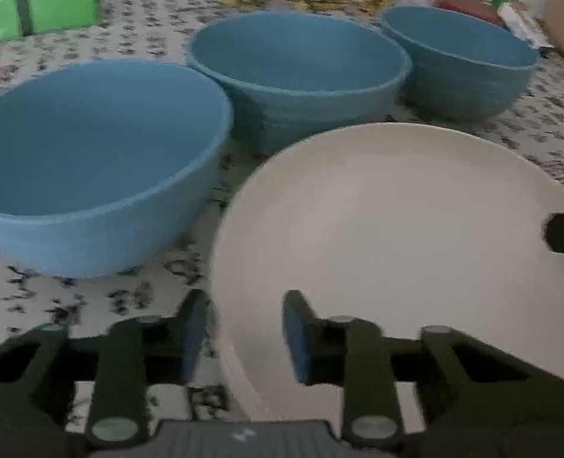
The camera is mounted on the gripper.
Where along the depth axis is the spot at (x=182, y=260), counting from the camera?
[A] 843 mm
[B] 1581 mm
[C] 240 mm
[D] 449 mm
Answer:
C
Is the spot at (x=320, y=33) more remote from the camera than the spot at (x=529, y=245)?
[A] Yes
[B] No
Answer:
A
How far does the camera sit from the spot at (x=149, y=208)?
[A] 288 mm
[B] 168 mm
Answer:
B
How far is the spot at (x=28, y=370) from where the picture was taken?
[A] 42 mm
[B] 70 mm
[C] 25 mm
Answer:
B
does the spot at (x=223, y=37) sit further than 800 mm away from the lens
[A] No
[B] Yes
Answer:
A
